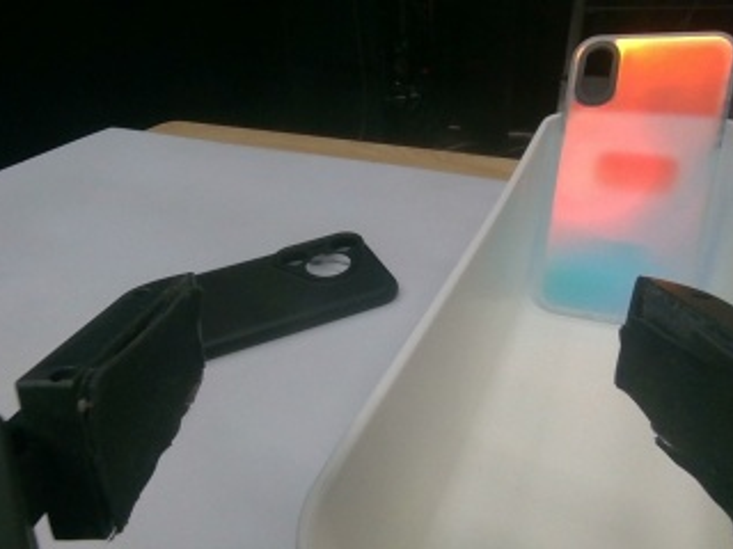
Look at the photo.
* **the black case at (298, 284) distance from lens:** 306 millimetres
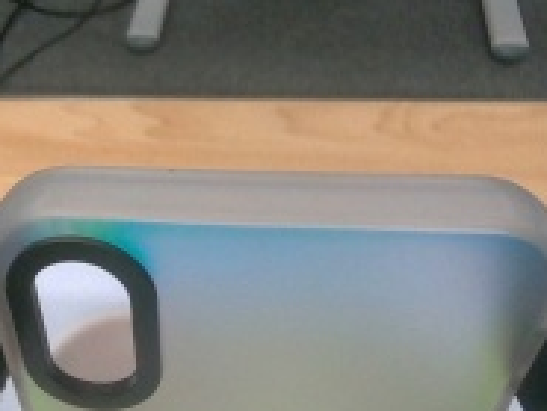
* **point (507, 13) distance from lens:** 1404 millimetres
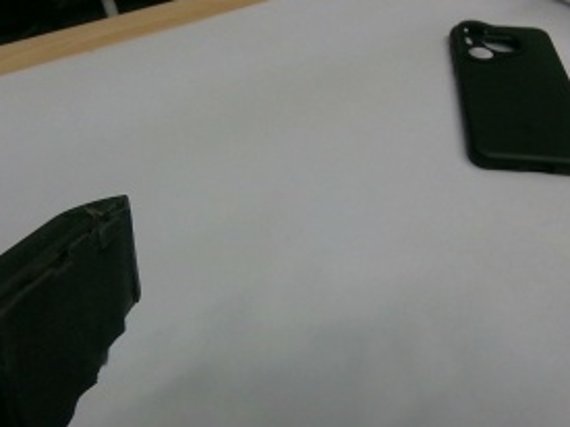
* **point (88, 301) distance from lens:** 75 millimetres
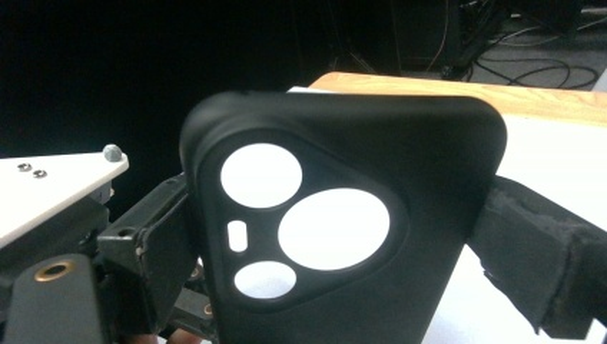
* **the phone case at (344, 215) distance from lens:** 78 millimetres
